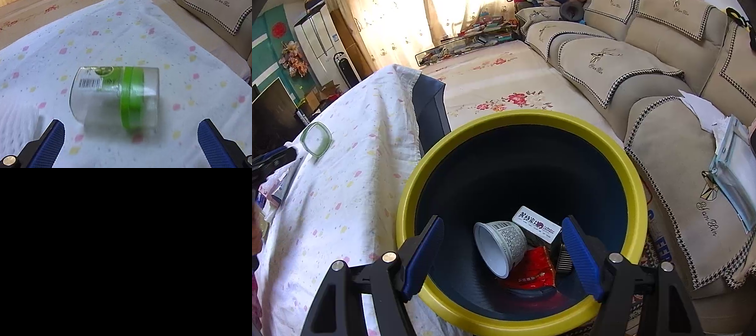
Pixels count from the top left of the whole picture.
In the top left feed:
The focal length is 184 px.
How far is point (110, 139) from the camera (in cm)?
15.8
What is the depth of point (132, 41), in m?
0.236
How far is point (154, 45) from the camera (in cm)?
23.2
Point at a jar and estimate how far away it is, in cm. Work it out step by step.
Pixel: (114, 100)
Opposite edges: (69, 99), (159, 102)
Size in the image = √((159 - 69)² + (102 - 99)²) = 90 px
Actual size ≈ 7.1 cm
Depth = focal length × actual size / size in the image = 184 × 7.1 / 90 = 14.5 cm
